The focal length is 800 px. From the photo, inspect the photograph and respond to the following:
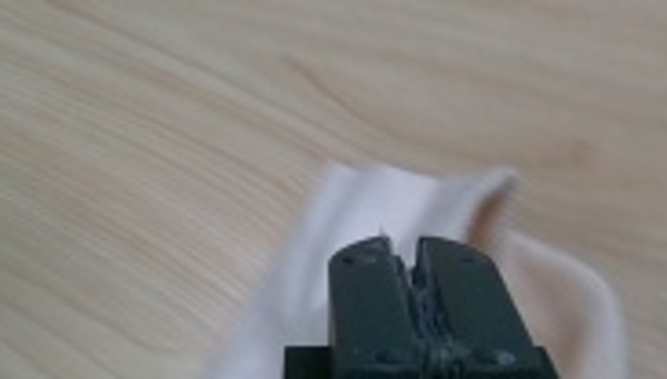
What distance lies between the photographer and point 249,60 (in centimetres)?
25.6

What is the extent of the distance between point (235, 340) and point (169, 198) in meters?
0.054

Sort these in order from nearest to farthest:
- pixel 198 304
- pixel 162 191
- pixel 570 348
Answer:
pixel 570 348 → pixel 198 304 → pixel 162 191

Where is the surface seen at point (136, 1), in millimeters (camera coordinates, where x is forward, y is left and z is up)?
(292, 71, 67)

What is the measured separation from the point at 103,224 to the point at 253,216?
47 mm

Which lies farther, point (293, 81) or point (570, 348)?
point (293, 81)

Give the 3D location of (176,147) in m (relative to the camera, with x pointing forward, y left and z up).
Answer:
(0.243, 0.047, 0.012)

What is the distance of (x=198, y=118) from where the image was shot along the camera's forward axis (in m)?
0.247

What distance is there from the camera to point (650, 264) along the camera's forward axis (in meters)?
0.178

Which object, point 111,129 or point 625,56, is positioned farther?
point 111,129

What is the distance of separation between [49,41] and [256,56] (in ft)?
0.287

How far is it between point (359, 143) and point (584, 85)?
0.062 metres

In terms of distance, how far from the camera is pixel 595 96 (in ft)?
0.690

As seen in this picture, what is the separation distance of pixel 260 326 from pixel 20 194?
10.2 cm

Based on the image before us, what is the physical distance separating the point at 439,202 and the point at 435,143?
0.022 m

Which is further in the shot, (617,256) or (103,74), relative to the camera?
(103,74)

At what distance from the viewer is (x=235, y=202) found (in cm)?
22.3

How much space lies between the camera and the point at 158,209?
0.229 meters

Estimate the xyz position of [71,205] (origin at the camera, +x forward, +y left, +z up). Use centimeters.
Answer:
(24.0, 7.9, -0.5)

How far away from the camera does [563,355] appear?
0.553ft

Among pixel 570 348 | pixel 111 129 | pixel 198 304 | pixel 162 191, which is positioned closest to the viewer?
pixel 570 348

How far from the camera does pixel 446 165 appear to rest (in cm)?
21.0

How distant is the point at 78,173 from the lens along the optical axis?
24.7cm
